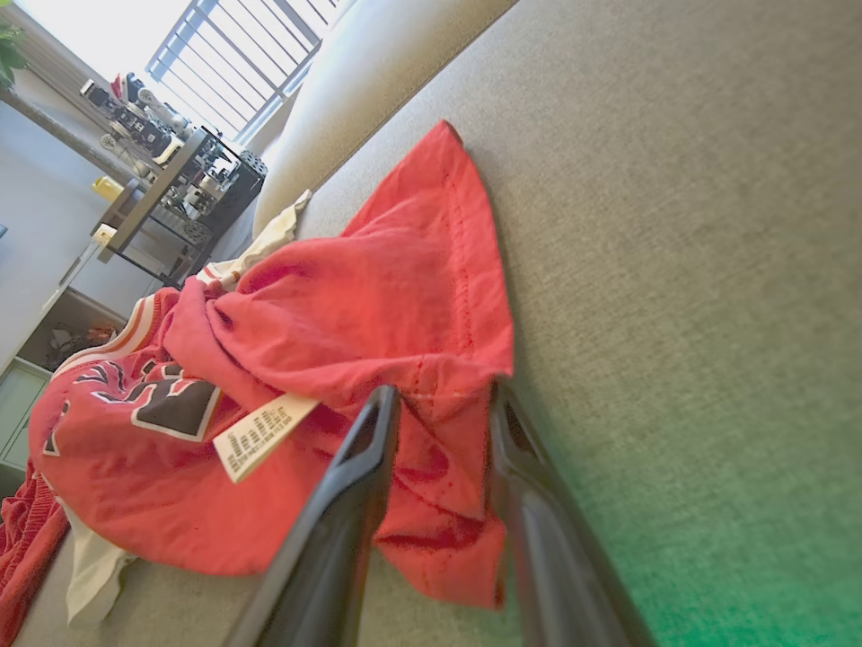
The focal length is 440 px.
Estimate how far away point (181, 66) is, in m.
3.33
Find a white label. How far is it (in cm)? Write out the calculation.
Pixel: (248, 441)
Edges: (223, 462), (301, 396)
Size in the image = √((301 - 223)² + (462 - 396)²) = 102 px
Actual size ≈ 2.7 cm
Depth = focal length · actual size / size in the image = 440 · 2.7 / 102 = 11.6 cm
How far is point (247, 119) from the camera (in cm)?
363.5
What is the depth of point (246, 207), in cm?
266.8
